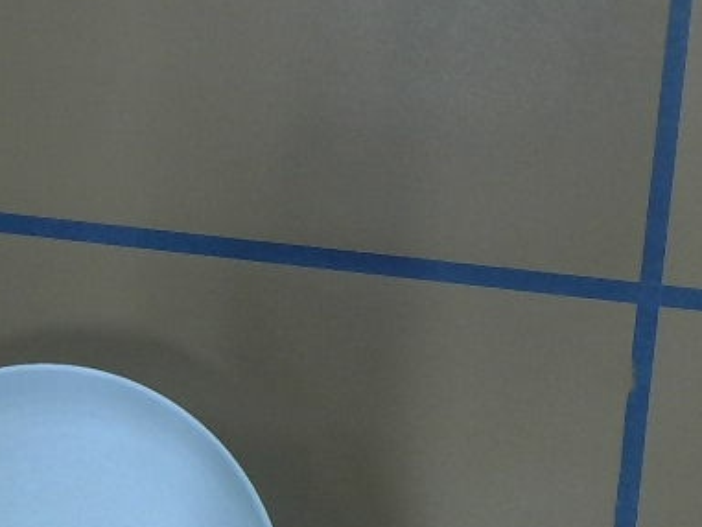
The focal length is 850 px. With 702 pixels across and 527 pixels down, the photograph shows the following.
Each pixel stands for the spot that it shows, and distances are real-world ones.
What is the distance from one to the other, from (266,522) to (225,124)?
0.192 meters

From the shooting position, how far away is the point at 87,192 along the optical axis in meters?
0.432

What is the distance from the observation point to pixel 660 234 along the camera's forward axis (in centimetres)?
39.9

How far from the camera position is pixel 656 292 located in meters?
0.397

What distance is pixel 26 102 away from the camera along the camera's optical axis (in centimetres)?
43.9

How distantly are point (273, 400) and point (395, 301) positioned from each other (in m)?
0.076

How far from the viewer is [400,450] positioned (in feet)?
1.326

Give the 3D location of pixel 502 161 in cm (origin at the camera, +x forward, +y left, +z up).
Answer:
(41.0, -7.3, 4.9)

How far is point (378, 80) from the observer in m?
0.420

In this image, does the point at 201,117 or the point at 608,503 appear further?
the point at 201,117

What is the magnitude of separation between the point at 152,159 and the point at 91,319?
8.5 centimetres

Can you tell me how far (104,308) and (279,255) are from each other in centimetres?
9.2

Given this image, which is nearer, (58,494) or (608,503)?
(608,503)

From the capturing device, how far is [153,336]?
0.422 m

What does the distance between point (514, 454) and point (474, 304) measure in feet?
0.239

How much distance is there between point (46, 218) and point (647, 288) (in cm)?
29.6

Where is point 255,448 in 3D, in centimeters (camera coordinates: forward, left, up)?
(41.3, 4.6, -9.0)

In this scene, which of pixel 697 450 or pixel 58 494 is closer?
pixel 697 450

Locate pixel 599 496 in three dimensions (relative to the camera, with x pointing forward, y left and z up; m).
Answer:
(0.392, -0.116, -0.109)

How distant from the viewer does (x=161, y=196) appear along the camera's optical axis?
42.7 centimetres

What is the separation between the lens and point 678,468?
38.9 centimetres
